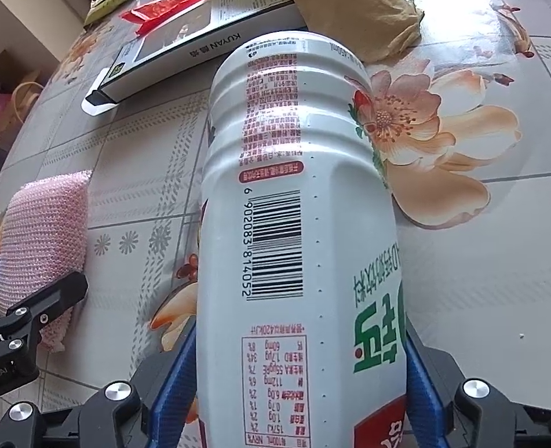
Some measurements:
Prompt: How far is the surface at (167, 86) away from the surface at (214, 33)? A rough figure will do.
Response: 0.06 m.

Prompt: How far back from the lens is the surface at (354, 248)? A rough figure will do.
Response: 0.08 m.

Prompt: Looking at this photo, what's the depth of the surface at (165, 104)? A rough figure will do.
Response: 0.24 m.

